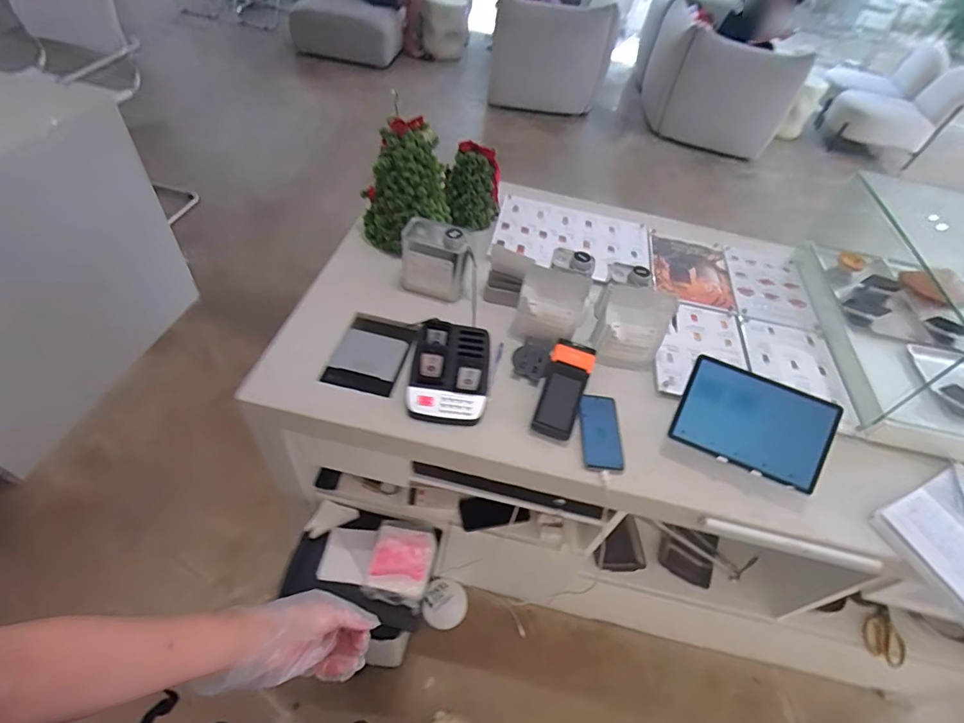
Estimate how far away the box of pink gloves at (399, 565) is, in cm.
101.9
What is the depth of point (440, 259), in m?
1.005
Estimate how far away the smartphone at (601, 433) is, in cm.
87.4
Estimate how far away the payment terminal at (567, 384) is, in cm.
90.6
